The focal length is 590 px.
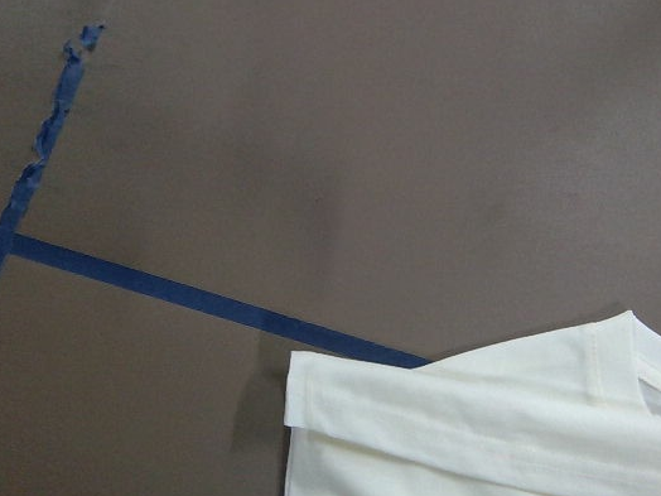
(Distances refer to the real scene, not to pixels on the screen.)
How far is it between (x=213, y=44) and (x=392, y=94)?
95mm

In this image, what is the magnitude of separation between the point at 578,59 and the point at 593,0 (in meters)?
0.038

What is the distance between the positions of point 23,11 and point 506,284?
277mm

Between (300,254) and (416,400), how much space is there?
0.090 meters

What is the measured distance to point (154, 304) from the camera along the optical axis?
0.918 ft

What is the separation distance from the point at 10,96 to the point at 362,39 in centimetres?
17.6

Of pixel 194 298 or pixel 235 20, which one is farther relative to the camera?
pixel 235 20

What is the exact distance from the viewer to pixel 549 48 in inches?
12.51

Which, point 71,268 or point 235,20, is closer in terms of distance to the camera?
point 71,268

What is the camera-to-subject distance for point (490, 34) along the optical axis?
0.316 m

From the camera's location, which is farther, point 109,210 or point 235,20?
point 235,20

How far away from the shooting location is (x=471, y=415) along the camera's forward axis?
28.1 centimetres

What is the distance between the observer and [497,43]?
12.43 inches

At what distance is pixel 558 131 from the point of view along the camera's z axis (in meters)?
0.311

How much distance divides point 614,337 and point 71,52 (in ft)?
1.008

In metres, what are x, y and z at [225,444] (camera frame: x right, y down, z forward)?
(-0.049, 0.091, 0.273)

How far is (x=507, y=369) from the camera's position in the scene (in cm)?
28.6

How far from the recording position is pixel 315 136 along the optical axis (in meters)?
0.299

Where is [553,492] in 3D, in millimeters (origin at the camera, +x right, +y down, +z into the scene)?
(107, 118, 278)

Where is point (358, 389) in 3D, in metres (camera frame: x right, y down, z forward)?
(0.014, 0.068, 0.279)

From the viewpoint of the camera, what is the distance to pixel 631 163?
0.311 metres
